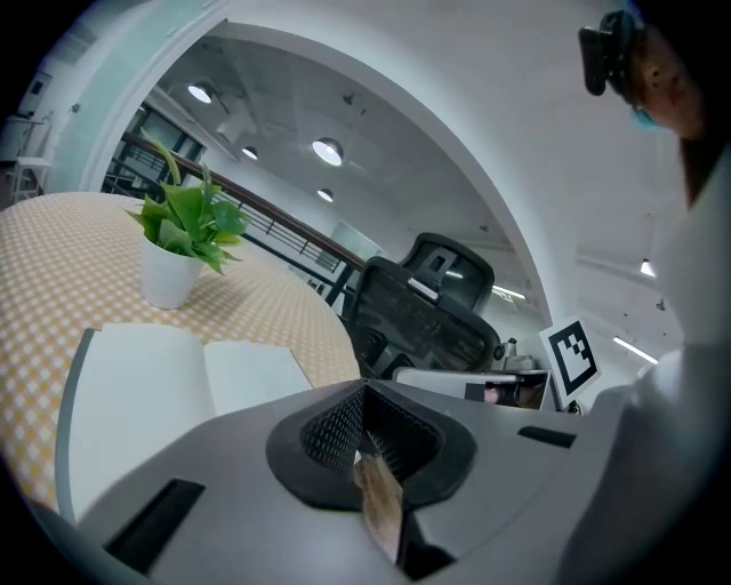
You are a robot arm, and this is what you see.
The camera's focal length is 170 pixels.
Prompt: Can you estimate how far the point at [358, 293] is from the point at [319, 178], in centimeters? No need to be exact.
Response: 511cm.

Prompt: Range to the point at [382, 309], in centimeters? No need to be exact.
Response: 59cm.

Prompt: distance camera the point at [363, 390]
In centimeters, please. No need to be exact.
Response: 10cm.

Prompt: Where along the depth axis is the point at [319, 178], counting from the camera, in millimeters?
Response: 4333mm.

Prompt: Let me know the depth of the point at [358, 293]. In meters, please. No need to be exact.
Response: 0.65m.

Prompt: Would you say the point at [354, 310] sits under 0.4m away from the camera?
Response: No.

